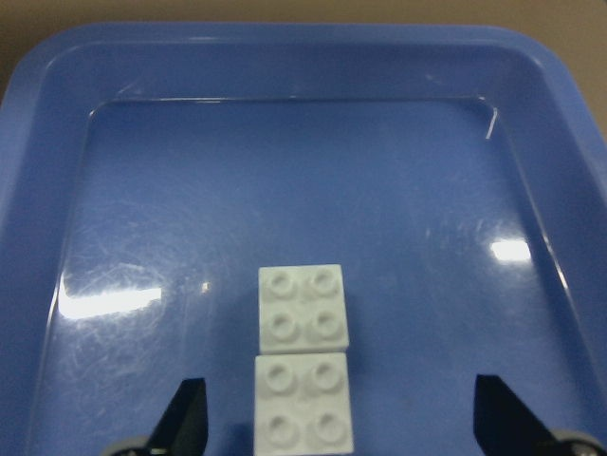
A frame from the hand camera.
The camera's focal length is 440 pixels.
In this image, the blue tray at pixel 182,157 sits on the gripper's left.
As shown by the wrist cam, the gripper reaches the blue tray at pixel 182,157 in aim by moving up.
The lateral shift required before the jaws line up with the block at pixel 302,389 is 1.3 cm to the left.
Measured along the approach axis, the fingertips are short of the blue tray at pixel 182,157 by 6.6 cm.
